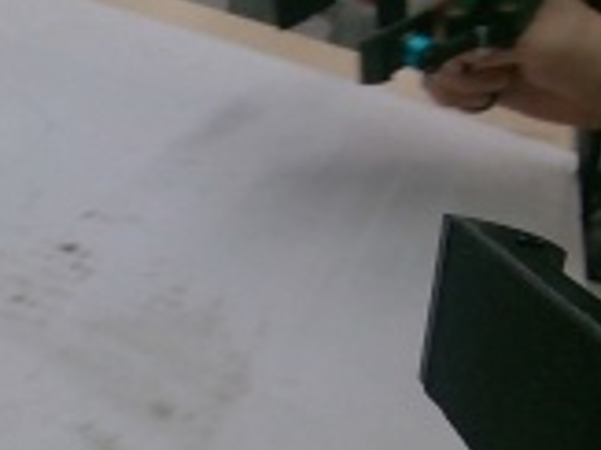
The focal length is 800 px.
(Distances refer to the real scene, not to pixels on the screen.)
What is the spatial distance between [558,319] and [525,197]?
472mm

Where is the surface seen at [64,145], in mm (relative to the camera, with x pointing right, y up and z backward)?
(-135, 46, -447)

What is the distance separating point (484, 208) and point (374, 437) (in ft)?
0.74

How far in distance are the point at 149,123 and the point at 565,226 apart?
25.8 centimetres

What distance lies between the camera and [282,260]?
0.41 metres

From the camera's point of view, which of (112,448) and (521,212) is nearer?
(112,448)

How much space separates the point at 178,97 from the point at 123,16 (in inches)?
5.48

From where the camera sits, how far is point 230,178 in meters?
0.47

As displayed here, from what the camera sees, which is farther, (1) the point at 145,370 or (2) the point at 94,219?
(2) the point at 94,219

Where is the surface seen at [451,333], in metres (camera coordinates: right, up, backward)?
(0.018, -0.014, -0.108)

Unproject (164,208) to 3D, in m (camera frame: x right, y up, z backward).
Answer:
(-0.073, 0.009, -0.422)

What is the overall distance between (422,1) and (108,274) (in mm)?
230

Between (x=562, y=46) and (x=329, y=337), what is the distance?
0.22m

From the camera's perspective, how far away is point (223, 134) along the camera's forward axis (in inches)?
20.05

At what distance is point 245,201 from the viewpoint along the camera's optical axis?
0.45 metres

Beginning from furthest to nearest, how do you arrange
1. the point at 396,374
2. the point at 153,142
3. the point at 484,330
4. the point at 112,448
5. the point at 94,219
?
the point at 153,142 > the point at 94,219 > the point at 396,374 > the point at 112,448 > the point at 484,330

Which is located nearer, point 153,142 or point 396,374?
point 396,374

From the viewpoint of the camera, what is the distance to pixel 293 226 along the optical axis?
1.449 ft

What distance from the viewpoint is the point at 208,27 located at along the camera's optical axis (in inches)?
26.86

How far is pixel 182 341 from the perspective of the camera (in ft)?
1.12

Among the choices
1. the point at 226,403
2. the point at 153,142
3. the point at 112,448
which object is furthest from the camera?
the point at 153,142

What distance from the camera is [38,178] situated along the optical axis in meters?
0.41

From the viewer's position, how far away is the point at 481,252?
10.3 cm
